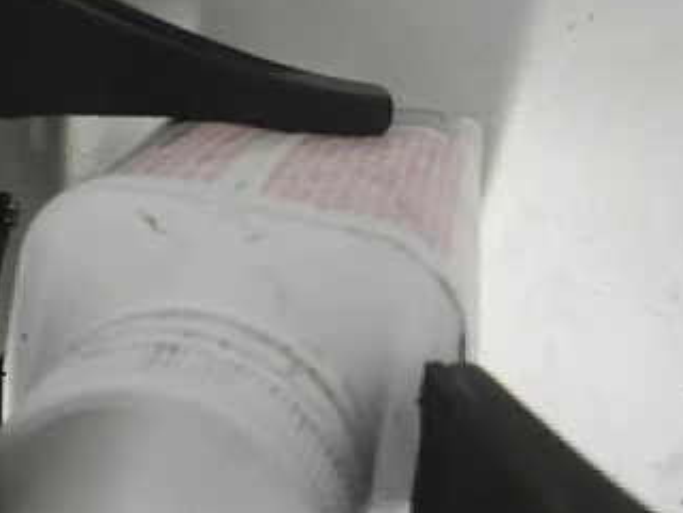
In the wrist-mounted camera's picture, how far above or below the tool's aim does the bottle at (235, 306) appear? Up: 0.8 inches.
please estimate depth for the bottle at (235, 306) ~4.3 inches.
